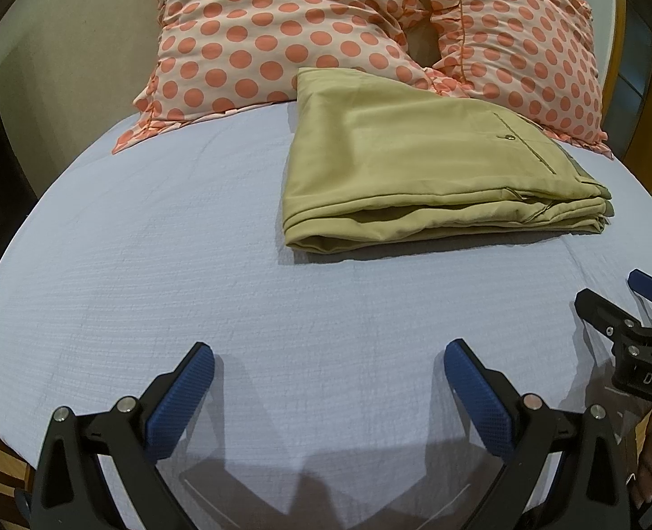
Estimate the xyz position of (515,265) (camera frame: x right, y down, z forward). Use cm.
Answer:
(11.7, 0.0, 14.1)

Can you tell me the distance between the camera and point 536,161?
19.6cm

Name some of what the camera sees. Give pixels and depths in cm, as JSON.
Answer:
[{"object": "pale blue bedsheet", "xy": [161, 264], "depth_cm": 14.4}]

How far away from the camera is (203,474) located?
7.9cm

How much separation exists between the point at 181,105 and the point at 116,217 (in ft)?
0.679

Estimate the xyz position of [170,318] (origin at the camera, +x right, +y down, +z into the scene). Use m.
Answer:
(-0.079, 0.027, 0.122)

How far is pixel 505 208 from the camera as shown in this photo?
0.466 ft

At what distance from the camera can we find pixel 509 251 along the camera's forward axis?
0.488 ft

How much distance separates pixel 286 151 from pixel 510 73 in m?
0.386

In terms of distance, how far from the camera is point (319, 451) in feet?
0.287

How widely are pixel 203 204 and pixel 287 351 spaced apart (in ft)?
0.414

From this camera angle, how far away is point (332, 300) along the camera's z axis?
0.426 ft

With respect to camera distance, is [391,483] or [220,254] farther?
[220,254]

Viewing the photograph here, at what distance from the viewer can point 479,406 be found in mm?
72

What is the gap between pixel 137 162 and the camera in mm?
245

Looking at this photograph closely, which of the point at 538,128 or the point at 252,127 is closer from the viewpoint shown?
the point at 252,127

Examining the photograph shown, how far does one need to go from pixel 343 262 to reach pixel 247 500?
122mm

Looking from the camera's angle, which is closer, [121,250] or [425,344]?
[425,344]
